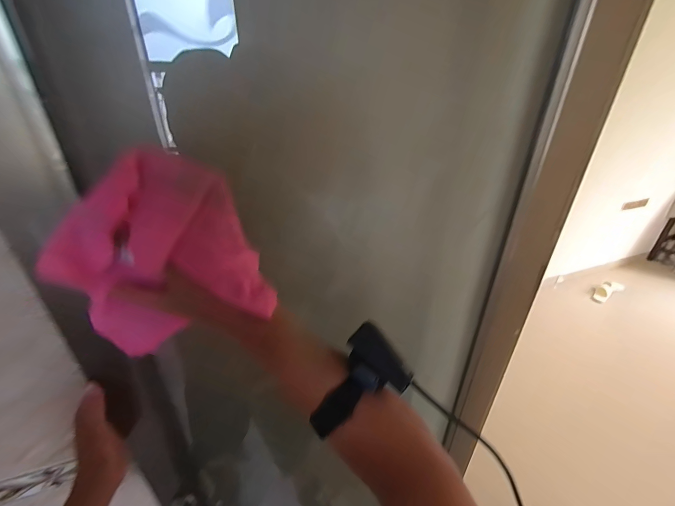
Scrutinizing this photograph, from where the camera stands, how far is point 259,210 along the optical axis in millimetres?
857

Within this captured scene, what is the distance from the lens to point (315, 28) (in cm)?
71.1

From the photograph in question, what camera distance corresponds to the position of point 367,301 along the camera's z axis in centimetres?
105.9

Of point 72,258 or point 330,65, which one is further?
point 330,65

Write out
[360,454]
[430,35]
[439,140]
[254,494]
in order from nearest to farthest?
[360,454]
[430,35]
[439,140]
[254,494]

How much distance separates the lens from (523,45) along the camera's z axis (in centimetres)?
35.9

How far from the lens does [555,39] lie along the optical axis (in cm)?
32.9

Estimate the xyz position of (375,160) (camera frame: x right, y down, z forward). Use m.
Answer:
(0.115, -0.277, 0.958)

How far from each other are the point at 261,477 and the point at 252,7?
1.596 metres

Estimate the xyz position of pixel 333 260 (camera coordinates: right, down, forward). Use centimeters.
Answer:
(-1.4, 2.3, 102.9)

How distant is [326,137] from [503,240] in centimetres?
58.4

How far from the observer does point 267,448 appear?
137.8 centimetres

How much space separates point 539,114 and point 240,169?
1.921 ft

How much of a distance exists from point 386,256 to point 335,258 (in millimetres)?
169

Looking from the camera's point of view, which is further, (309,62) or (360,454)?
(309,62)

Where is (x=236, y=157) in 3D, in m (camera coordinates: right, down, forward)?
(-0.223, -0.210, 0.703)

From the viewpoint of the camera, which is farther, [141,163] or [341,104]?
[341,104]

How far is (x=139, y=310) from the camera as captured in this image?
0.346 meters

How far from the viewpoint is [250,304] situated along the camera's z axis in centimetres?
32.0

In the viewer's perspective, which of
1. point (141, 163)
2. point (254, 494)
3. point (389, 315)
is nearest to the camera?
point (141, 163)

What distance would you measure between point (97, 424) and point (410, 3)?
101.4 cm

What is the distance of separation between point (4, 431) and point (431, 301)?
0.971 meters

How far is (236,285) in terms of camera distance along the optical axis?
0.328m
